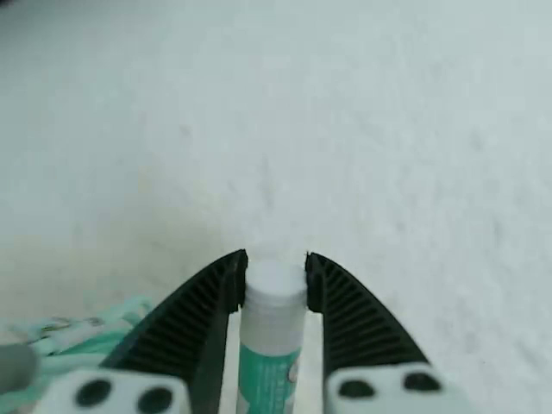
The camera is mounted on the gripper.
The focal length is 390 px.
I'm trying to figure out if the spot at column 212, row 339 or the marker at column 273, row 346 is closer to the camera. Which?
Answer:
The spot at column 212, row 339
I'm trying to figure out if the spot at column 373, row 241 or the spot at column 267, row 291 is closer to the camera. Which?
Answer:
The spot at column 267, row 291
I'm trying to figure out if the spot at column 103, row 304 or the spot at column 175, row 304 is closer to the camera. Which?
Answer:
The spot at column 175, row 304
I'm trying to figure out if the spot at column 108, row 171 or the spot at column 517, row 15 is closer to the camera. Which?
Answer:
The spot at column 517, row 15
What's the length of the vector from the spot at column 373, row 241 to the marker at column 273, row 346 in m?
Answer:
About 0.132 metres
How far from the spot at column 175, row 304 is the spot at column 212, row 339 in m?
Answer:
About 0.014 metres
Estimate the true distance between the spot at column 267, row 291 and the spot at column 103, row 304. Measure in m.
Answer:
About 0.203 metres
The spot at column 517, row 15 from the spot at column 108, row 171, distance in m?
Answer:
About 0.303 metres
